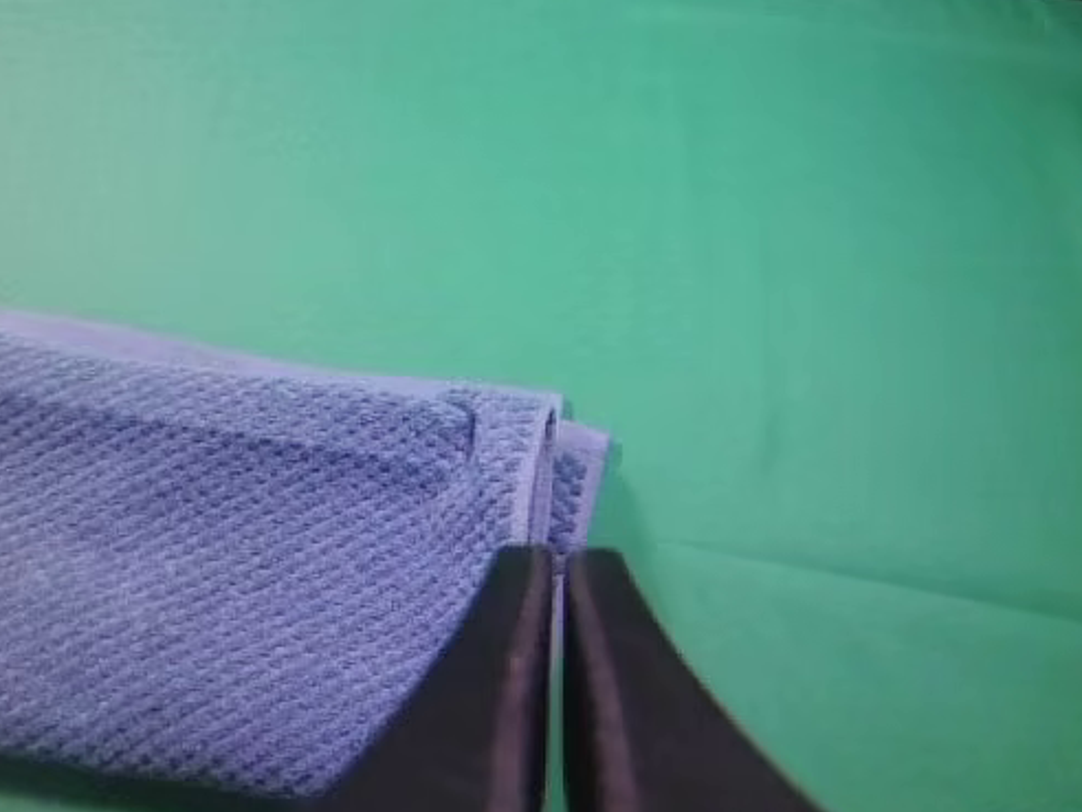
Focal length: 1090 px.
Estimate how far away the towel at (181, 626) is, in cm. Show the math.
Real size ≈ 18.2 cm
Opposite edges: (156, 775), (229, 352)
Size in the image = √((229 − 156)² + (775 − 352)²) = 429 px
Depth = focal length × real size ÷ size in the image = 1090 × 18.2 ÷ 429 = 46.2 cm
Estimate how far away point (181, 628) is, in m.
0.447
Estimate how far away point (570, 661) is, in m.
0.103
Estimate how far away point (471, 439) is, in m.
0.470
